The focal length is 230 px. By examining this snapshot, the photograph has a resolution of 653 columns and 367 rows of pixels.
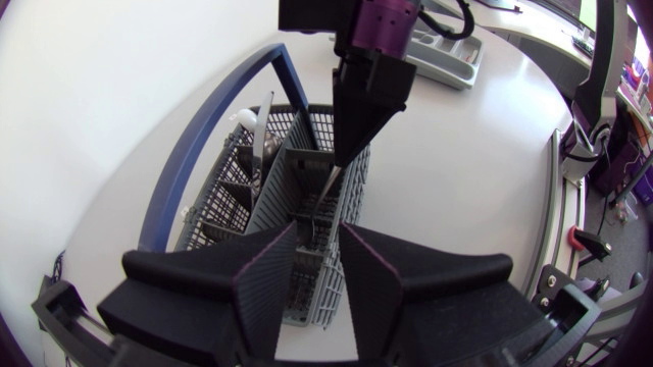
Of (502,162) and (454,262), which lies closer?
(454,262)

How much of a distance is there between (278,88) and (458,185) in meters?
0.43

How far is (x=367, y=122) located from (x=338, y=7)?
8.7 cm

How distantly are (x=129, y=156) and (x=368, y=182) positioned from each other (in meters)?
0.67

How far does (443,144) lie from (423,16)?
246 millimetres

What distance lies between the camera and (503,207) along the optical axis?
0.25 m

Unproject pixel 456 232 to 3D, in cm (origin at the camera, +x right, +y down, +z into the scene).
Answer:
(18.2, 8.7, 25.3)

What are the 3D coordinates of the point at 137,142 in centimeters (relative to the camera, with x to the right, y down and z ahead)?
(-54.5, -7.4, 54.5)

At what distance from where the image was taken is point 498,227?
23.8 cm

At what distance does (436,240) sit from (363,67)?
0.758 feet

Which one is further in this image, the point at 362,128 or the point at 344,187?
the point at 344,187

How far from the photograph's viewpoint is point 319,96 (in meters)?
0.47

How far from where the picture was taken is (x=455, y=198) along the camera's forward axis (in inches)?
11.04

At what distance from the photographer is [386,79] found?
0.10m

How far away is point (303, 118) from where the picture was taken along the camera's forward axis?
27.0 cm

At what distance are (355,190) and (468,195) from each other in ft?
0.59

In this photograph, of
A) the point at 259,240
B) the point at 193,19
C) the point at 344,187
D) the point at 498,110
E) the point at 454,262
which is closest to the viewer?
the point at 454,262

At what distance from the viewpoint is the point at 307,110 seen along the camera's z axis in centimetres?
26.2

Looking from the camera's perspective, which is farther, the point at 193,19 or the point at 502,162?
the point at 193,19

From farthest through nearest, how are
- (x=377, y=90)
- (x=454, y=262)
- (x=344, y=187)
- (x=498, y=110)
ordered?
(x=498, y=110) > (x=344, y=187) > (x=377, y=90) > (x=454, y=262)

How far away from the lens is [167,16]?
1.469ft

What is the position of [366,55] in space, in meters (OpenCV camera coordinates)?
(0.032, -0.072, 0.136)

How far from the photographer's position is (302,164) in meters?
0.25
